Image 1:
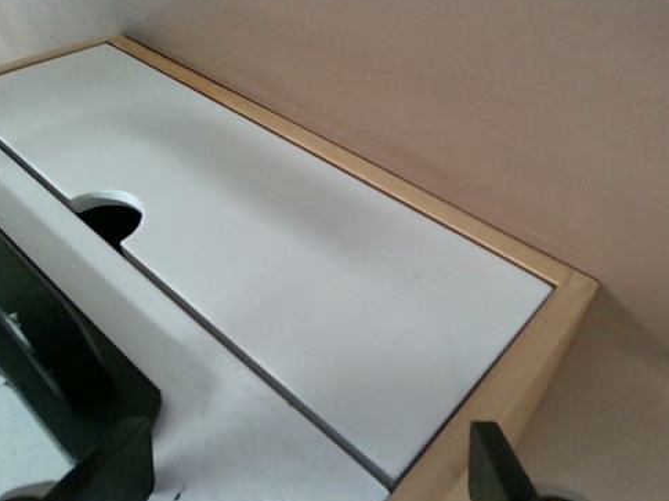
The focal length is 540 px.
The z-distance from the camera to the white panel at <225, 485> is 144 mm.
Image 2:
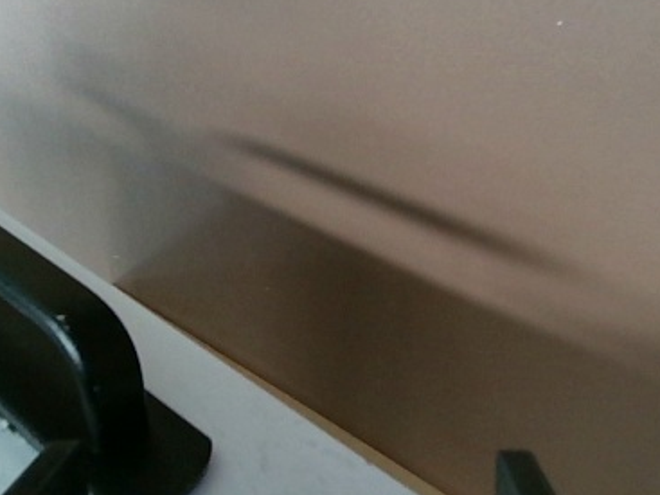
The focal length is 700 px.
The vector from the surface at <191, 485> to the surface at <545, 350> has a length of 144 mm.
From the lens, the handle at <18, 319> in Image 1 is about 154 mm away.
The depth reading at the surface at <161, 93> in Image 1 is 301 mm.
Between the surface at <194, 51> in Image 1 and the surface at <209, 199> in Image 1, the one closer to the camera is the surface at <209, 199> in Image 1.
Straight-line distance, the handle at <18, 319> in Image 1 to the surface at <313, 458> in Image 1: 92 mm.
